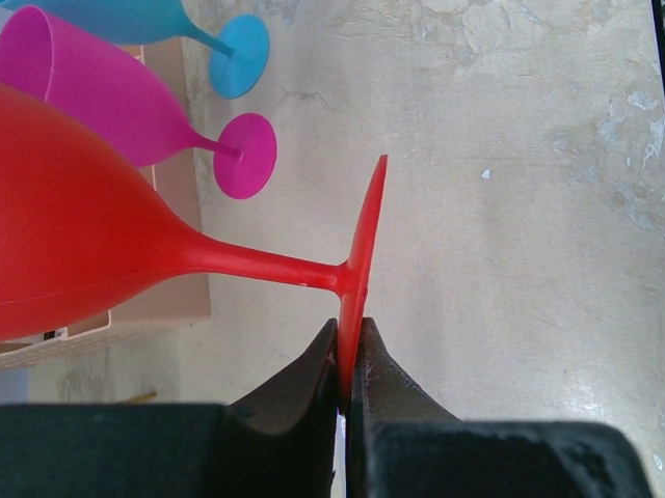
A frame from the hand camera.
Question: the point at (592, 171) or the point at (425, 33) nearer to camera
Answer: the point at (592, 171)

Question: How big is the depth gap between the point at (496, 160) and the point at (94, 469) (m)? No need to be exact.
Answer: 0.23 m

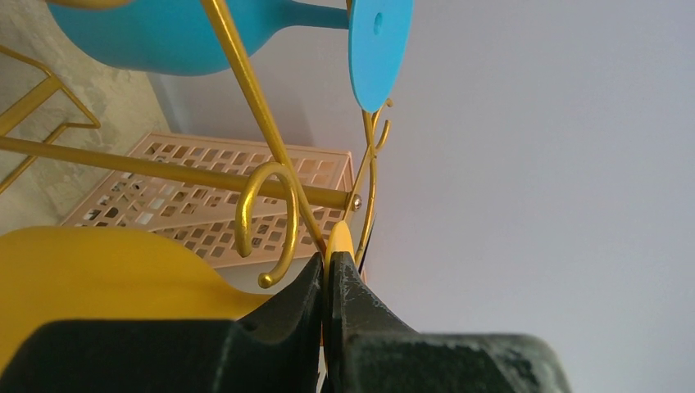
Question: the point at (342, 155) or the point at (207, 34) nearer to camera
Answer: the point at (207, 34)

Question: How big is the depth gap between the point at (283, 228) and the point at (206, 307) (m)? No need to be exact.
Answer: 0.28 m

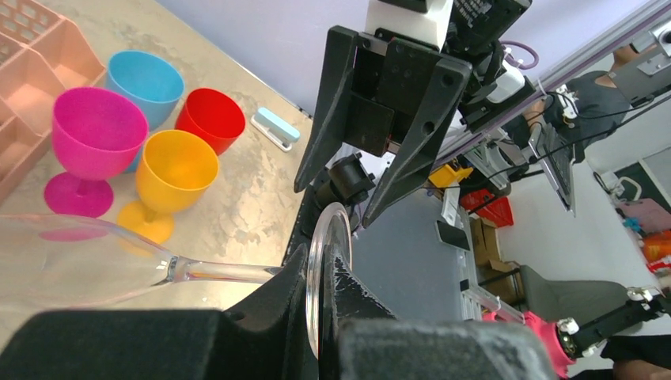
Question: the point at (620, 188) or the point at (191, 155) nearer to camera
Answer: the point at (191, 155)

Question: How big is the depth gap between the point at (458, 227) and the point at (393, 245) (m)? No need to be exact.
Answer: 0.24 m

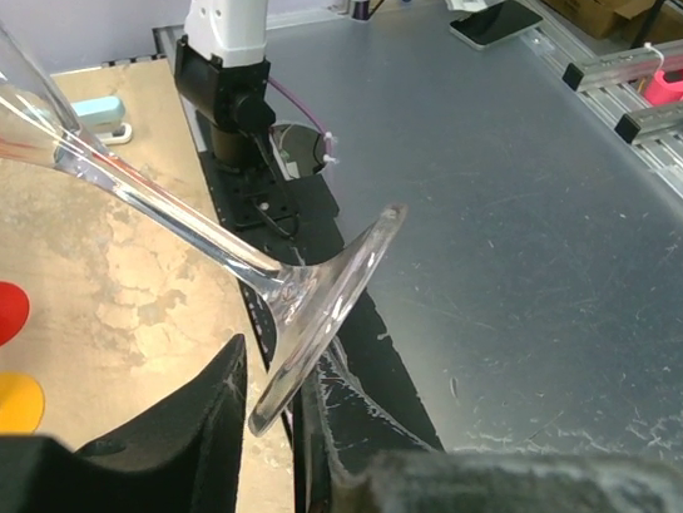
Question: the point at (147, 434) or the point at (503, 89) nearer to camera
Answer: the point at (147, 434)

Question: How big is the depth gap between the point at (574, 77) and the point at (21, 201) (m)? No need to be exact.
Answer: 0.19 m

